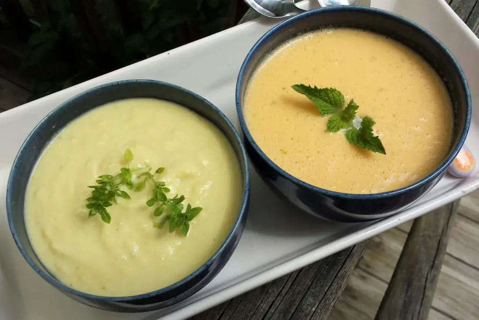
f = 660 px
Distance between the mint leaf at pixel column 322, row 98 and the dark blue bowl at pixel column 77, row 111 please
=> 13.4 centimetres
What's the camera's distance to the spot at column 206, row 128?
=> 36.5 centimetres
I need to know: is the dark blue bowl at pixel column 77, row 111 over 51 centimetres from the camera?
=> Nope
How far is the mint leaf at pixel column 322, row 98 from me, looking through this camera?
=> 35.8 centimetres
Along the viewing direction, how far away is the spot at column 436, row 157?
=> 35.0 centimetres
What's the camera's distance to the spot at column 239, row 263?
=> 35.6 centimetres
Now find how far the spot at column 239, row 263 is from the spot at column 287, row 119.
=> 8.2 centimetres
